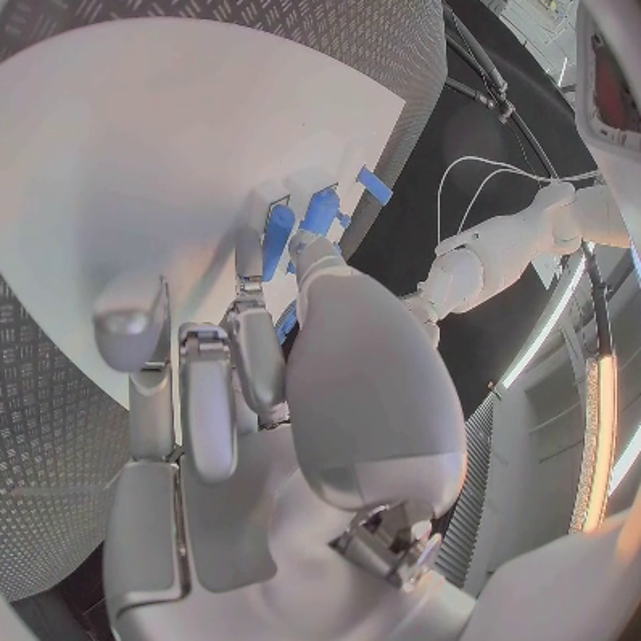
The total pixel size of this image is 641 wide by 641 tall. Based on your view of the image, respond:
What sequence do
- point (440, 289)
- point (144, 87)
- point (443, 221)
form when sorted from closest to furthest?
point (144, 87) → point (440, 289) → point (443, 221)

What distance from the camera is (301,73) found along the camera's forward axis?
0.079 m

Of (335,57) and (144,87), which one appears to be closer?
(144,87)

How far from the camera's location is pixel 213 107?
57 mm

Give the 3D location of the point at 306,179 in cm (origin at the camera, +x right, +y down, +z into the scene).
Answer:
(-0.9, -8.4, 14.8)

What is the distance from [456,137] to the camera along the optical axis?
527 millimetres

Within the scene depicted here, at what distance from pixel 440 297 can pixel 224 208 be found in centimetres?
34.7

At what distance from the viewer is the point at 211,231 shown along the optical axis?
9.7cm

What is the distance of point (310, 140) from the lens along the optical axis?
122 millimetres

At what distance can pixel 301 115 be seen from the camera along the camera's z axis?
0.327 feet

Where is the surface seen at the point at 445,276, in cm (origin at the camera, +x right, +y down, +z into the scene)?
(20.8, -5.5, 32.9)

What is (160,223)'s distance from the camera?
0.219 feet

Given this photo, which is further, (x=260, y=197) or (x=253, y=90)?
(x=260, y=197)

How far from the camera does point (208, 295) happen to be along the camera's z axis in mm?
129

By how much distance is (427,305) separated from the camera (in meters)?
0.349

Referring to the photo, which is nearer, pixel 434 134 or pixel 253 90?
pixel 253 90

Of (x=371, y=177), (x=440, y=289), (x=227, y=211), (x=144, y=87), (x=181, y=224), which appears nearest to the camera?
(x=144, y=87)

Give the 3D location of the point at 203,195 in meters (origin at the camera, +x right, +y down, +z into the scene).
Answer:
(-0.050, -0.043, 0.079)

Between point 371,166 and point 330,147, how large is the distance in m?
0.152

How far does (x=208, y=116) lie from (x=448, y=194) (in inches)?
31.37

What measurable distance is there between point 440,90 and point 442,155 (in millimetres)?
190

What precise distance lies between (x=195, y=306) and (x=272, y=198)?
0.074 metres

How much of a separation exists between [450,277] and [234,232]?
1.109 feet
